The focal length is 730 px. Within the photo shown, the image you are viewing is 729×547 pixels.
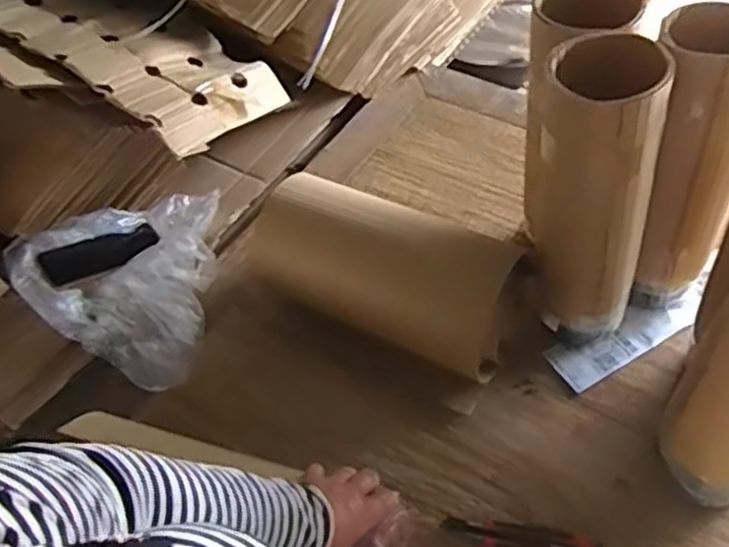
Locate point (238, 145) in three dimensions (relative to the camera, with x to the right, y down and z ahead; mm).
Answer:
(-198, -203, 1163)

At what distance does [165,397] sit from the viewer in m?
1.014

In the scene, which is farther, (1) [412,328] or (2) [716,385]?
(1) [412,328]

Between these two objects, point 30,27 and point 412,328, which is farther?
point 30,27

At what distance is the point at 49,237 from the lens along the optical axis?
3.435 feet

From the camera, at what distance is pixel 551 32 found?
0.742 metres

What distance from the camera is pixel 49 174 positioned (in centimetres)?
104.5

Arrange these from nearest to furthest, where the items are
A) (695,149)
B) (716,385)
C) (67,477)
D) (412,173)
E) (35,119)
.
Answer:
(67,477) → (716,385) → (695,149) → (35,119) → (412,173)

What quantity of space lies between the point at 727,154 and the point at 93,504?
735 millimetres

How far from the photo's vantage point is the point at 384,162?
120.8cm

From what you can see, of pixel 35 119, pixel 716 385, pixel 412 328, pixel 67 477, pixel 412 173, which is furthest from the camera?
pixel 412 173

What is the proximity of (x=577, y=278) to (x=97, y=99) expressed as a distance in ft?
2.262

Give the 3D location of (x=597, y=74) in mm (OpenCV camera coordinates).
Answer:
(238, -203, 729)

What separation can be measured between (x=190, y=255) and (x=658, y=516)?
68.8 cm

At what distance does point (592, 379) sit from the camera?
0.927m

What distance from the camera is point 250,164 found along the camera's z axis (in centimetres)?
115.6

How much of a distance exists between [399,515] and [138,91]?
0.668 m

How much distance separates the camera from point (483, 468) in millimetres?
880

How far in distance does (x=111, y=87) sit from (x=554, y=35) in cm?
61.2

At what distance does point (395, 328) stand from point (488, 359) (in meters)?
0.128

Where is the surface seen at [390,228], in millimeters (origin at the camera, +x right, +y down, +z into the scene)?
(33, -58, 938)

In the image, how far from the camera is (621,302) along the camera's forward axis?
90.3cm

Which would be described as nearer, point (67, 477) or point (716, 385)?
point (67, 477)
